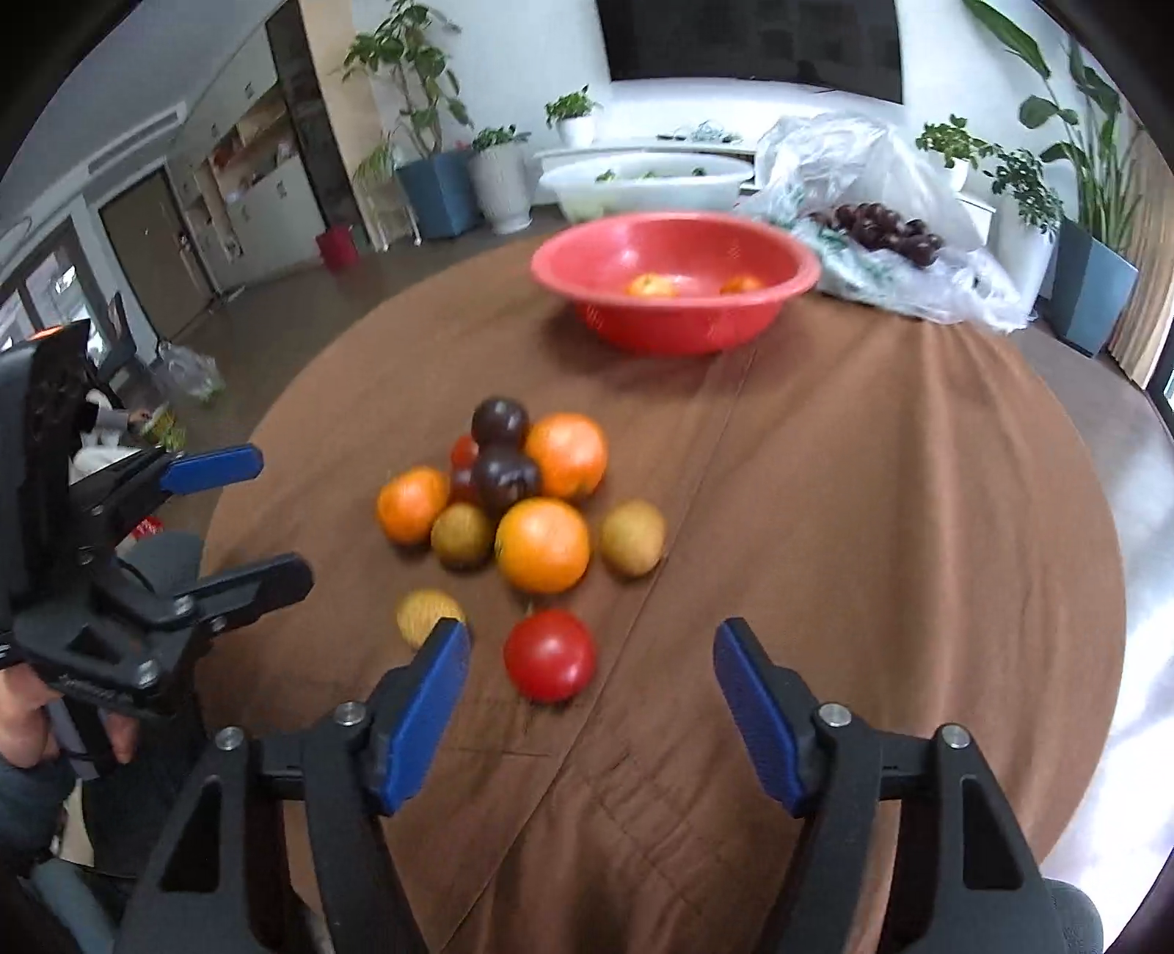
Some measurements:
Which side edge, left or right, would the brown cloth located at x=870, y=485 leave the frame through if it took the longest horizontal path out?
Left
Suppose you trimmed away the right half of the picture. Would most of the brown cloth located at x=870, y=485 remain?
No
